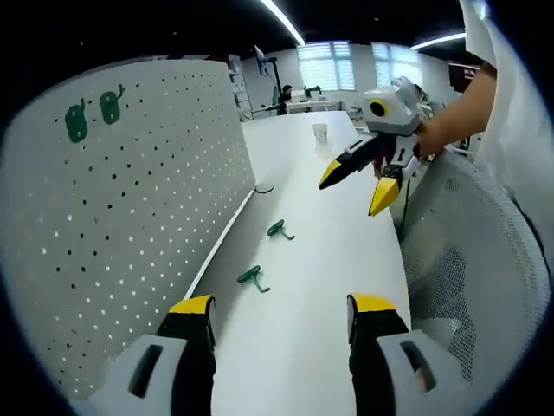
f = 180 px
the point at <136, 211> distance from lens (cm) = 18.3
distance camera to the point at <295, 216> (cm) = 39.8
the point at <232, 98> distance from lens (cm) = 37.7
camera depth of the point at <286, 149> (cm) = 77.0
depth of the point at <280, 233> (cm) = 36.4
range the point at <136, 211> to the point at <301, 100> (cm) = 388.8
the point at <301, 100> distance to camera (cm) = 325.9
